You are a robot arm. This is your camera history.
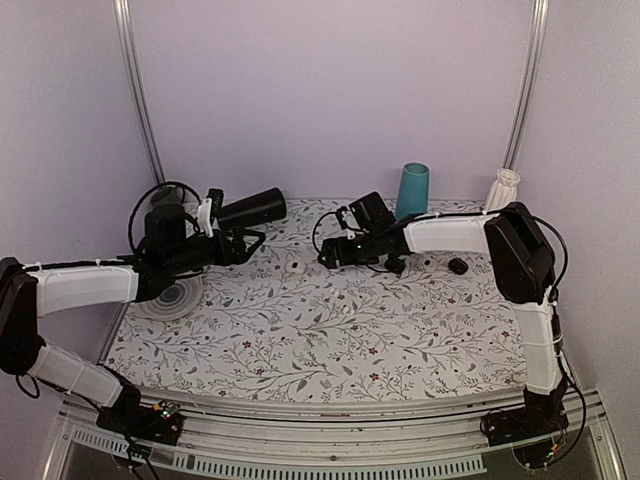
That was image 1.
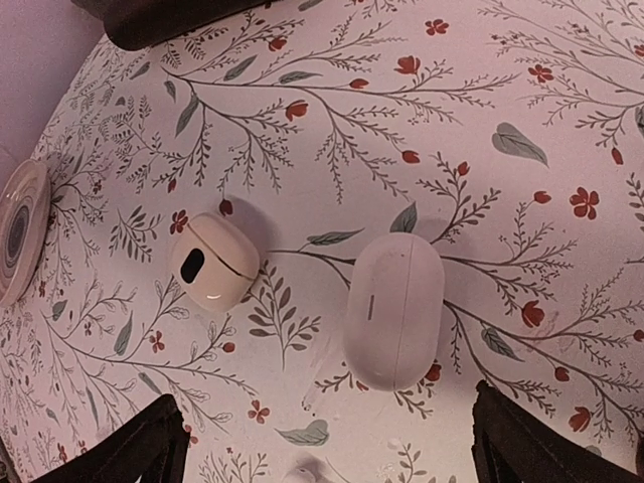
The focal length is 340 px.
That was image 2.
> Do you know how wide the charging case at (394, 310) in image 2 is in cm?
Something like 3.9 cm.
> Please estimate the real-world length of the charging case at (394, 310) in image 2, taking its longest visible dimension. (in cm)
Best guess, 6.5 cm.
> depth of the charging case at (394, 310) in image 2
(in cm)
I'd estimate 13.2 cm.
